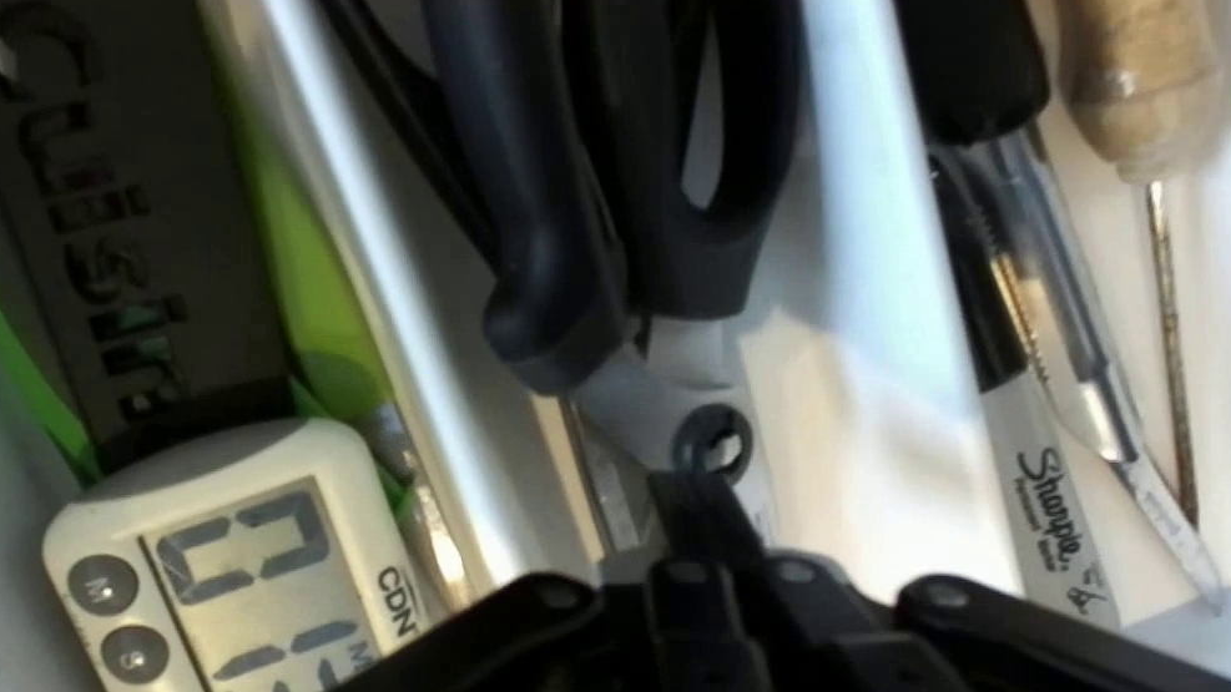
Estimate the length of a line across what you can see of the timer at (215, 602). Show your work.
True span ≈ 6.2 cm
Opposite edges: (92, 663), (391, 517)
Span in the image = √((391 - 92)² + (663 - 517)²) = 333 px
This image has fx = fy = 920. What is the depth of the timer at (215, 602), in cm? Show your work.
Depth = focal length × true span / span in the image = 920 × 6.2 / 333 = 17.1 cm
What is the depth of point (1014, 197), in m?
0.195
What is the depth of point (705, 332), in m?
0.180
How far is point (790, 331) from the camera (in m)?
0.203
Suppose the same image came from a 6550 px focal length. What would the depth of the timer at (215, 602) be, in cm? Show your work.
Depth = focal length × true span / span in the image = 6550 × 6.2 / 333 = 122.0 cm
